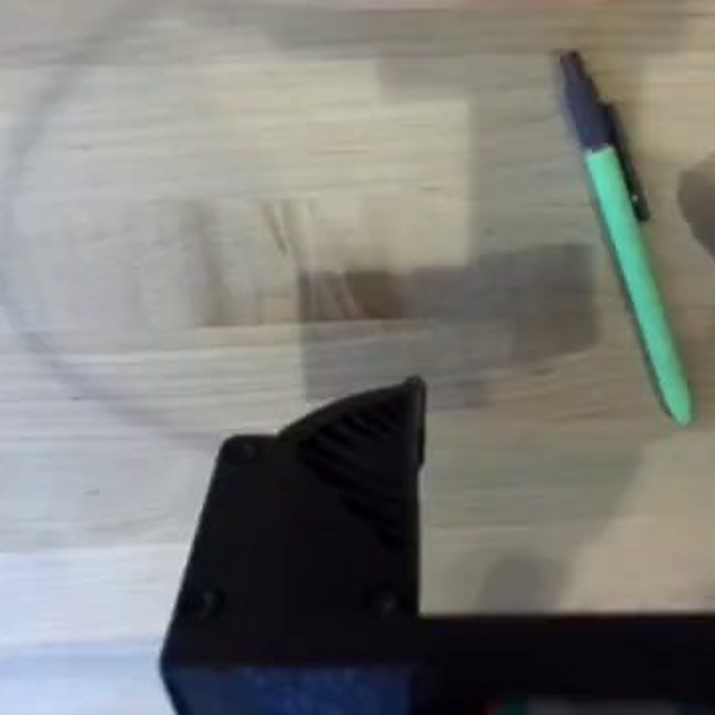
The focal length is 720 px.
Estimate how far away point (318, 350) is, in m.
0.276
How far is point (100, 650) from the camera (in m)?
0.311
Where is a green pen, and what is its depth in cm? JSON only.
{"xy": [620, 197], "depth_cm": 25.6}
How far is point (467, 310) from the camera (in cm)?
27.5
